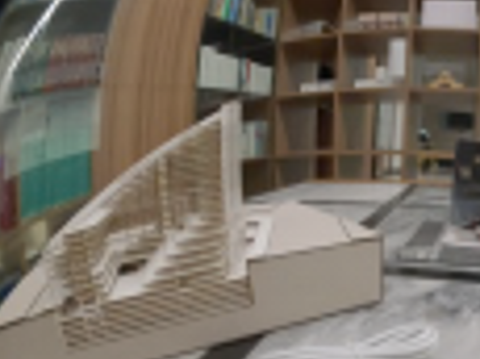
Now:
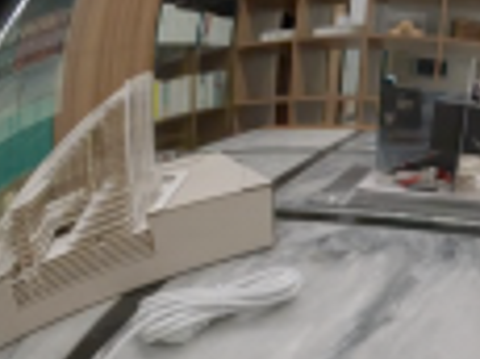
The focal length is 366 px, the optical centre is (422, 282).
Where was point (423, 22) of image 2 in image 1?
[461, 74]
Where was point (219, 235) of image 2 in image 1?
[326, 288]
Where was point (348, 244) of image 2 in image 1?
[457, 300]
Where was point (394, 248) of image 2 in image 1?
out of view
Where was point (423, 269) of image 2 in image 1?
out of view
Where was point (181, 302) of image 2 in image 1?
out of view
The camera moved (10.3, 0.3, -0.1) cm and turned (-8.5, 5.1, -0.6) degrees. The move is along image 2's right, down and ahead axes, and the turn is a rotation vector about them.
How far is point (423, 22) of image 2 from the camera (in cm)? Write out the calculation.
Match in image 1: (461, 74)
Lens distortion: too large to triangulate
Depth by eye ≈ 297.3 cm
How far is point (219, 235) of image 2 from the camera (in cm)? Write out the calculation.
Match in image 1: (326, 288)
Lens distortion: too large to triangulate
Depth by eye ≈ 39.7 cm
